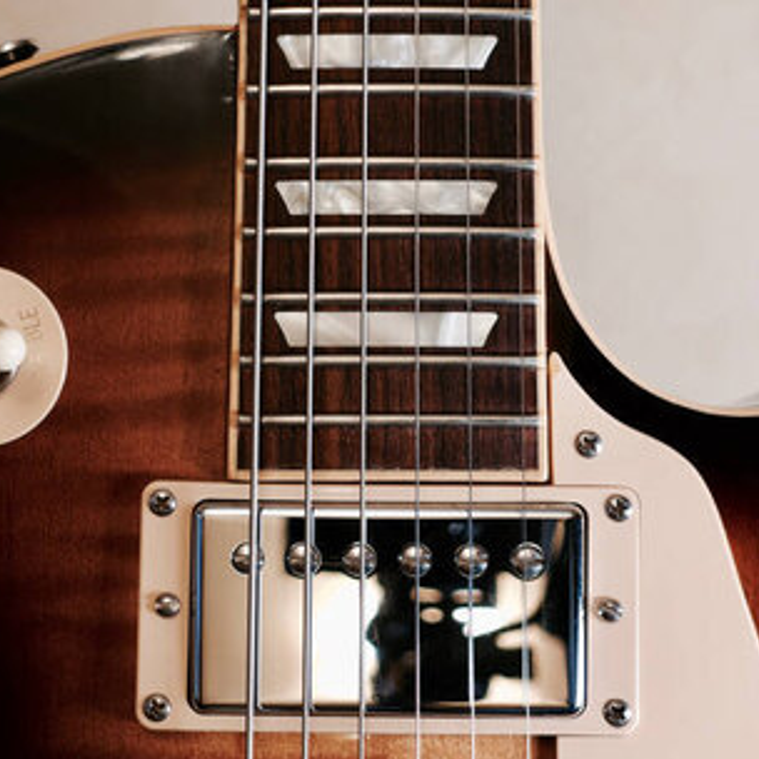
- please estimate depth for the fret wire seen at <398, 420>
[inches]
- Somewhere near 9.7 in.
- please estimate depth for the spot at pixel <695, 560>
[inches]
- Somewhere near 9.5 in.
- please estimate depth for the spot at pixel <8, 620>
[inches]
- Somewhere near 9.4 in.
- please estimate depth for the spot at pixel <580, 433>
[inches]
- Somewhere near 9.6 in.
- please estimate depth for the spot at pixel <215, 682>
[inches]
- Somewhere near 9.3 in.
